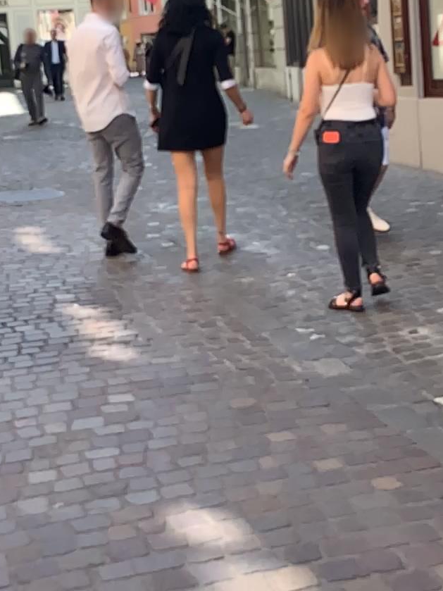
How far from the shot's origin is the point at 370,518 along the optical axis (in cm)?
320

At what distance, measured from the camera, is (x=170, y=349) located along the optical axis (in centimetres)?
492

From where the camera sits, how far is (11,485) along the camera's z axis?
140 inches

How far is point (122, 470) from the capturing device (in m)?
3.62

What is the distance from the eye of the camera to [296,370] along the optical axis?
458 cm

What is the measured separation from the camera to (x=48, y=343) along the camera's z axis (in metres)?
5.07

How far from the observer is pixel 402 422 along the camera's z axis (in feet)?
12.9
